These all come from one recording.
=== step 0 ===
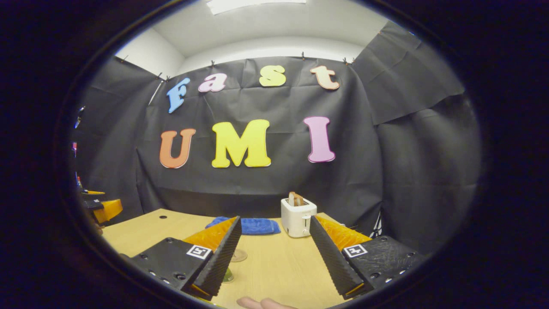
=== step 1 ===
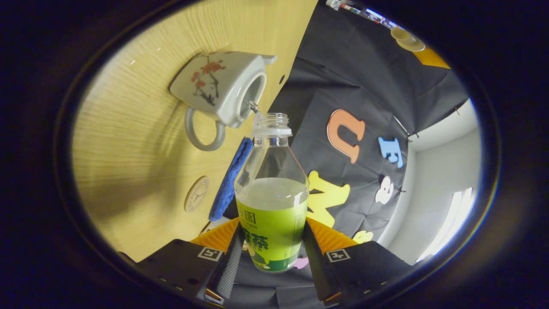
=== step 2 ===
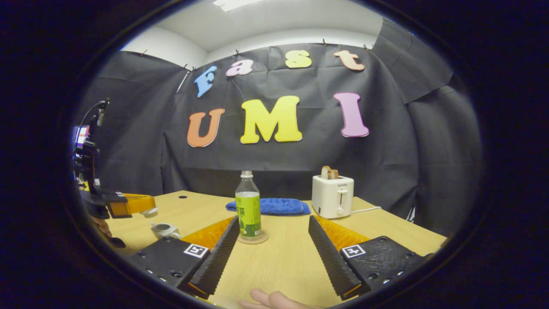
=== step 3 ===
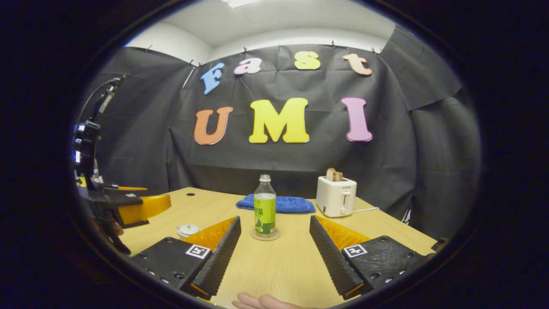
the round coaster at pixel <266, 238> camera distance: 0.332 meters.
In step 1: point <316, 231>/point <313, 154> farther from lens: Point <313, 154>.
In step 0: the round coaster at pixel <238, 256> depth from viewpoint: 0.346 meters.
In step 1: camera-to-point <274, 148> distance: 0.102 meters.
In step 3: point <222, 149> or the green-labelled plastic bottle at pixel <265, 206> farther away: Point <222, 149>.
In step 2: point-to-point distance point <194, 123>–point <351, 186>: 1.076 meters.
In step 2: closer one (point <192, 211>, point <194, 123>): Point <192, 211>.
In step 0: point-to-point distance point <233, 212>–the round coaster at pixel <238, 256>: 0.403 meters.
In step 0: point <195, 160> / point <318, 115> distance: 0.844 meters.
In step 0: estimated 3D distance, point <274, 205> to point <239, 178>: 0.265 meters.
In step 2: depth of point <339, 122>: 0.651 meters.
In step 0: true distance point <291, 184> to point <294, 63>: 1.103 meters.
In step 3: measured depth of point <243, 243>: 0.298 meters.
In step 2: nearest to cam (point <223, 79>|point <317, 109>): Point <317, 109>.
